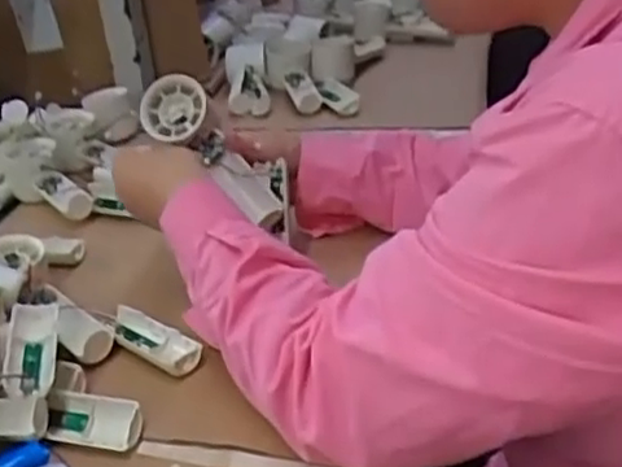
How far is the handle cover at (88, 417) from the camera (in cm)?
54.9
